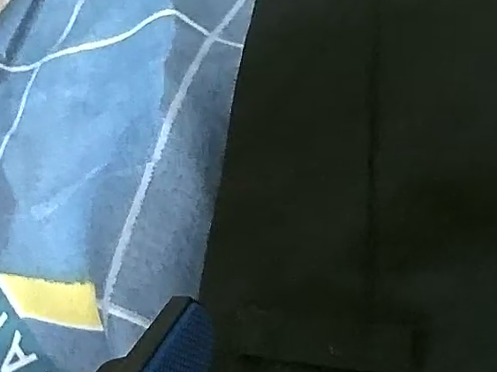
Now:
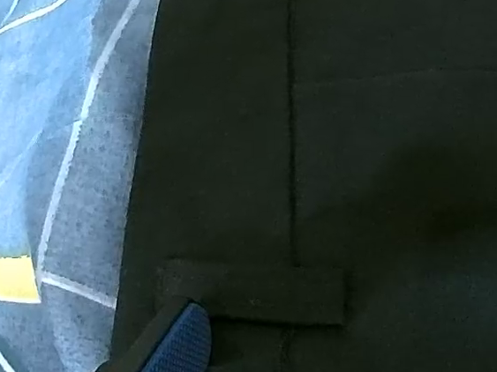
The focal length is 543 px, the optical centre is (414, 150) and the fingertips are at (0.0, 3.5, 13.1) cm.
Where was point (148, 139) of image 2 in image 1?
[228, 191]
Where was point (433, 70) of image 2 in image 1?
out of view
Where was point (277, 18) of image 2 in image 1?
[357, 87]
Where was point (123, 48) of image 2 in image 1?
[195, 94]
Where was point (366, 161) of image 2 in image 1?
[438, 229]
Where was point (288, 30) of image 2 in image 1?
[368, 100]
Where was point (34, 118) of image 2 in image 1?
[94, 148]
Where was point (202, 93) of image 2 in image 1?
[284, 152]
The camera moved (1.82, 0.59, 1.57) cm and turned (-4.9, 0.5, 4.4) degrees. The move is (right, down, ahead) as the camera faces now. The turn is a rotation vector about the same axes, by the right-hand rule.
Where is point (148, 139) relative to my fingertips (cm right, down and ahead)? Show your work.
Same point in image 1: (228, 191)
Lens distortion: too large to triangulate
Depth: about 13.8 cm
Right of the camera: about -7.4 cm
Down from the camera: about -0.3 cm
Offset = (right, down, depth) - fingertips = (-7.4, -0.3, 13.8) - (0.0, 3.5, 13.1) = (-7.4, -3.8, 0.7) cm
Is that point where the fingertips would close? no
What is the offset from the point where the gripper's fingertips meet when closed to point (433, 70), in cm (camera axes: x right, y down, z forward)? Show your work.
Same point in image 1: out of view, so can't triangulate
Depth: about 13.7 cm
Right of the camera = (x - centre x) * depth / focal length = (433 - 414) * 13.7 / 543 = 0.5 cm
Down from the camera = (y - centre y) * depth / focal length = (70 - 150) * 13.7 / 543 = -2.0 cm
Offset = (right, down, depth) - fingertips = (0.5, -2.0, 13.7) - (0.0, 3.5, 13.1) = (0.5, -5.5, 0.6) cm
Is that point where the fingertips would close? no
